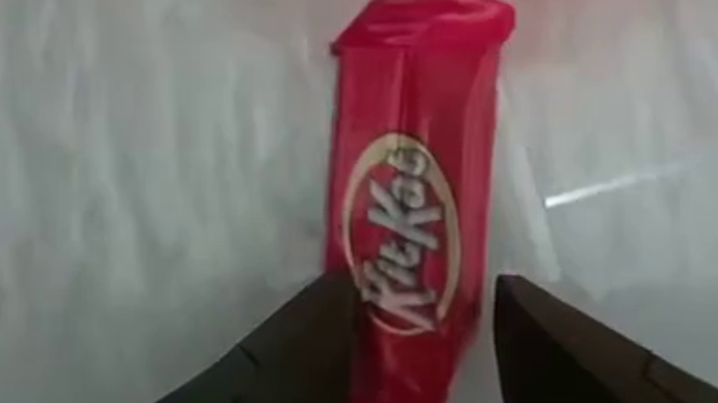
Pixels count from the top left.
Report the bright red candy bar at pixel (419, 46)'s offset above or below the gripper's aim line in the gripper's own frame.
0.041 m up
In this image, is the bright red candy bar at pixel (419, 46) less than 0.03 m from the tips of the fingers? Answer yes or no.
No
